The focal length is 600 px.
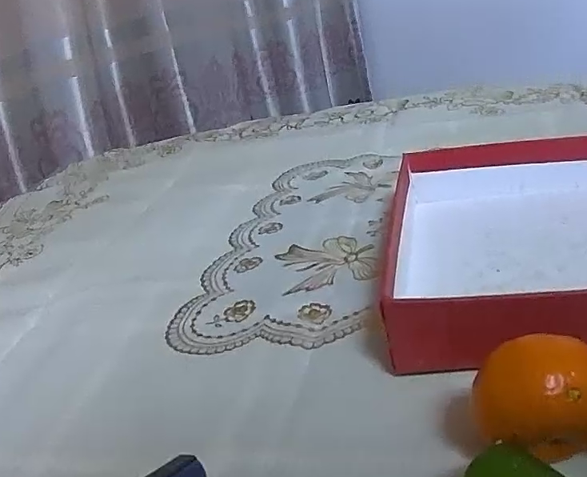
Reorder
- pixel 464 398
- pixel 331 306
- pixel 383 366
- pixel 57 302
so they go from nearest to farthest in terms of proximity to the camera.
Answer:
pixel 464 398 → pixel 383 366 → pixel 331 306 → pixel 57 302

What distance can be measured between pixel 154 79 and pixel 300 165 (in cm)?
62.2

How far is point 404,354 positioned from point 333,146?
0.36 meters

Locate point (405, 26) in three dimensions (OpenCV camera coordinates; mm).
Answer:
(239, -493, 1302)

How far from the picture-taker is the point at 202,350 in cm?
28.4

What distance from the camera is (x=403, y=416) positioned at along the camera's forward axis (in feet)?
0.68

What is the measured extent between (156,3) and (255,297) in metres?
0.84

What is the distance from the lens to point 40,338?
33.8cm

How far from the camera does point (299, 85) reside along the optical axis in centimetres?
134.1

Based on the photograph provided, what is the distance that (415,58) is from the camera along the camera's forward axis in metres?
1.32

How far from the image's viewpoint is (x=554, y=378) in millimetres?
153

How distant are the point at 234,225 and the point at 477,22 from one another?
0.99 meters

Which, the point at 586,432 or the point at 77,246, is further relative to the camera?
the point at 77,246

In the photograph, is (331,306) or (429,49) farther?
(429,49)

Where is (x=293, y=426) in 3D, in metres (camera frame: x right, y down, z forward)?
(-0.001, 0.070, 0.216)

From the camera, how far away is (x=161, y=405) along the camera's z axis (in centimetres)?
24.9

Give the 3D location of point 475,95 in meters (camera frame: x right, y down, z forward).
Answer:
(0.200, -0.166, 0.643)

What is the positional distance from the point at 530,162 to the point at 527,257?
97mm

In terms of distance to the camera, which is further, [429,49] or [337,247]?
[429,49]

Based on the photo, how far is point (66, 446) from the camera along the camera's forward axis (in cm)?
23.7

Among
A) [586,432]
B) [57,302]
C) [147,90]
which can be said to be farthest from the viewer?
[147,90]

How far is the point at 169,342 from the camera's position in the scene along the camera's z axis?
29.8 centimetres

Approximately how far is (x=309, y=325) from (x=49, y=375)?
0.14m
